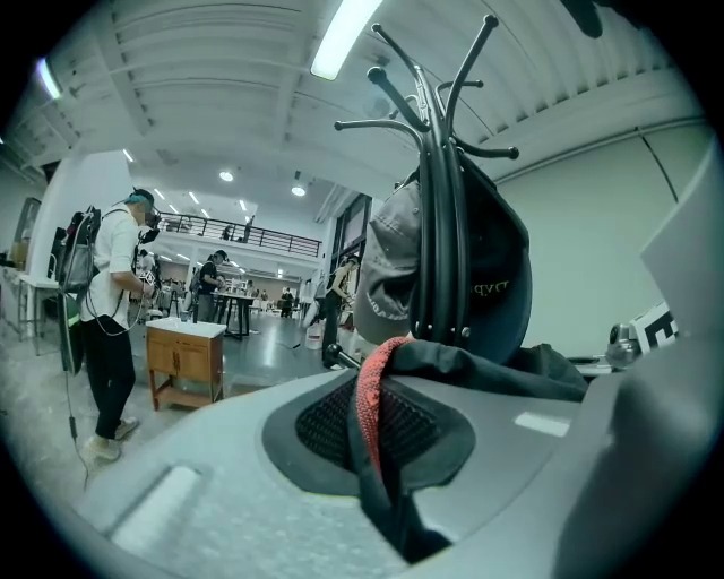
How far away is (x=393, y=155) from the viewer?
1.77 meters

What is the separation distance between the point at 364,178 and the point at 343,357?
241.5cm

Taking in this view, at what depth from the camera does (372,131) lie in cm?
145.7

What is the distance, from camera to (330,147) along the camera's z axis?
170.5cm

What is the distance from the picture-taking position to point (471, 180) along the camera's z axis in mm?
170

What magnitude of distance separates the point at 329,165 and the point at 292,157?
465 millimetres

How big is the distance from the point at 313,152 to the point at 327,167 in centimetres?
25.8

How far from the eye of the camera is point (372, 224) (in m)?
0.25

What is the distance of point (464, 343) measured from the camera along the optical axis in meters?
0.14

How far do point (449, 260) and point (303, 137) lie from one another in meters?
2.30

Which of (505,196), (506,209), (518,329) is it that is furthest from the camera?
(505,196)

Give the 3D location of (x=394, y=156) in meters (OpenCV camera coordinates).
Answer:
(0.405, -1.588, 1.779)

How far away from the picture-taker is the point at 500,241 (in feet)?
0.53

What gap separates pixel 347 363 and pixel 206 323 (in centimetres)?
181.7

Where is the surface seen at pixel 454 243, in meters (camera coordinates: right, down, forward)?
(0.096, -0.044, 0.162)

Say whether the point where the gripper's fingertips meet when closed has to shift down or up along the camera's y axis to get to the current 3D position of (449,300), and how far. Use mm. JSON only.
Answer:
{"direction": "up", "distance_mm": 39}

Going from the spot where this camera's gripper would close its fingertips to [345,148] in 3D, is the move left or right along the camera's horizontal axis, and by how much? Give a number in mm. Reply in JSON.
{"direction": "left", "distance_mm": 194}

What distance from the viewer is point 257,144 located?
56.74 inches

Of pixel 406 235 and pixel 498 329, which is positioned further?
pixel 406 235

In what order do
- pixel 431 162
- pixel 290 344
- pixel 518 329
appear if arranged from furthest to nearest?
pixel 290 344, pixel 431 162, pixel 518 329

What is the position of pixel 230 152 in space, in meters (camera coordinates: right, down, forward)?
(-1.540, -1.579, 1.394)

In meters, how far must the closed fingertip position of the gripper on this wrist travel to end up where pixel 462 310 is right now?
0.10

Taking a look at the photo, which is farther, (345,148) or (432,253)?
(345,148)

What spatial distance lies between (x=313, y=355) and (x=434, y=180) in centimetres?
268.0

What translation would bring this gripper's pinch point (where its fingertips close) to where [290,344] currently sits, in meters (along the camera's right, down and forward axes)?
(-1.250, 0.972, 2.666)

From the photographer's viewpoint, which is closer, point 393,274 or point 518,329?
point 518,329

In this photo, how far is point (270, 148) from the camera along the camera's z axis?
1521 millimetres
